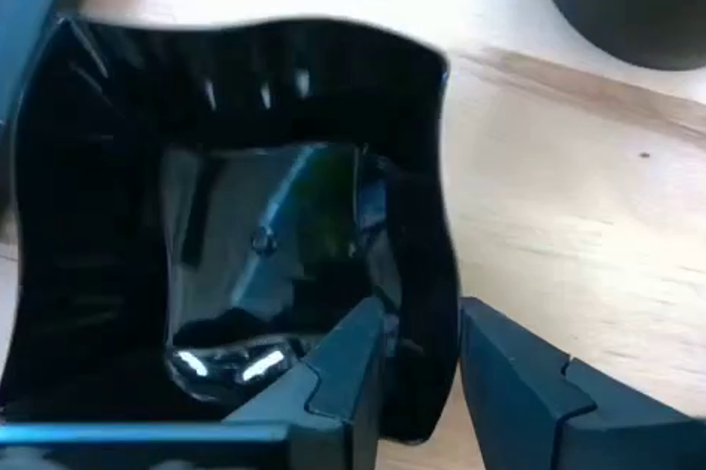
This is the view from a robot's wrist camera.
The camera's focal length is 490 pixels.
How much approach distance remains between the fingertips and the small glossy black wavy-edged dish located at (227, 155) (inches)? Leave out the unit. 1.3
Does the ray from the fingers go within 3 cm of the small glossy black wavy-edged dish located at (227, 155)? Nope.
